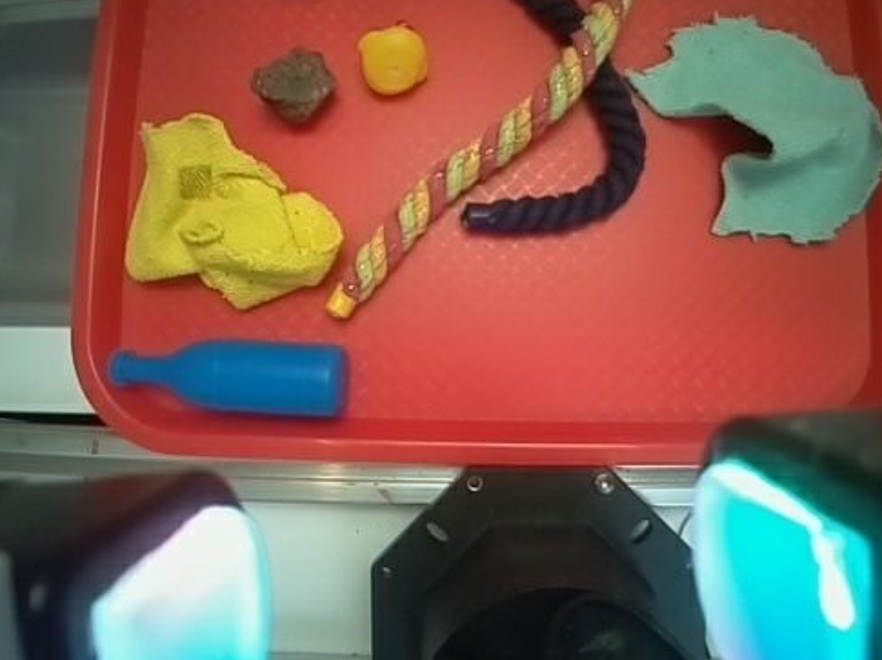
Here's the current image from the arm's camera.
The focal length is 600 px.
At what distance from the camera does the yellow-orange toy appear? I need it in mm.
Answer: About 275 mm
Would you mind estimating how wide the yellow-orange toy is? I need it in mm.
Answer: About 31 mm
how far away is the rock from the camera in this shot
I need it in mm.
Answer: About 274 mm
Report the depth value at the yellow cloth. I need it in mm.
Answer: About 258 mm
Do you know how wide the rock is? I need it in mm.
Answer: About 33 mm
